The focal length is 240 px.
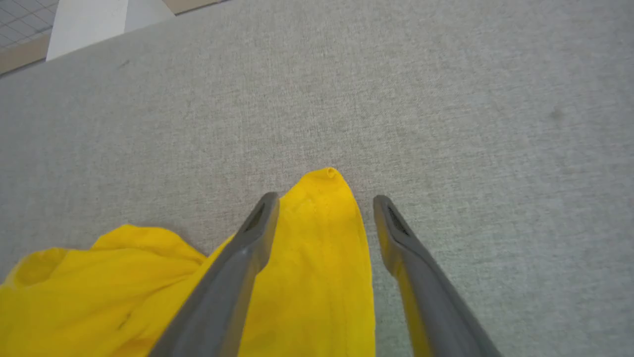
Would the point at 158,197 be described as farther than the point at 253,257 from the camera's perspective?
Yes

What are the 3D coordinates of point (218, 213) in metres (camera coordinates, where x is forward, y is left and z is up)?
(0.136, 0.055, -0.021)

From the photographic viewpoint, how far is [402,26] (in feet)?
0.51

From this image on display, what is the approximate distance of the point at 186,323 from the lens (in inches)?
2.16

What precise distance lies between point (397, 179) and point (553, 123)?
0.289 feet

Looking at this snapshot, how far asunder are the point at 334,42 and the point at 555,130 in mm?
136

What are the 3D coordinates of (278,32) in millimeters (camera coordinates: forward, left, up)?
(172, 28, 102)

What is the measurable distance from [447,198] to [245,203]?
0.346ft

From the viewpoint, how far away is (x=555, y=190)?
4.55 inches

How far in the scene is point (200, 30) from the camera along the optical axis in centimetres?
18.7

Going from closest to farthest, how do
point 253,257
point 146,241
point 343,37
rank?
point 253,257 → point 146,241 → point 343,37

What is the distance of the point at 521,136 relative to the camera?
125 mm

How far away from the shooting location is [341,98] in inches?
5.74

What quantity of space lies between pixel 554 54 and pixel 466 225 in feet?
0.39

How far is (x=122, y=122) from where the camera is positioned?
6.61 inches

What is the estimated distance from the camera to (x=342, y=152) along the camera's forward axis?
0.444 ft

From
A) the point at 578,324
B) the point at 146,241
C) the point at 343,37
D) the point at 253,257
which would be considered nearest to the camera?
the point at 253,257

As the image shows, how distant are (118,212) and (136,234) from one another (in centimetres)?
2.4

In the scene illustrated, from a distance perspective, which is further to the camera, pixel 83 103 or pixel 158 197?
pixel 83 103

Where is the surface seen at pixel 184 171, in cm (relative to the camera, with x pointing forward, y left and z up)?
(14.7, 8.0, 0.3)

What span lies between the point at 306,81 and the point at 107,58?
17.9cm

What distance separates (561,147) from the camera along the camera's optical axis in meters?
0.12

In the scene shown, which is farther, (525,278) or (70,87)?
(70,87)
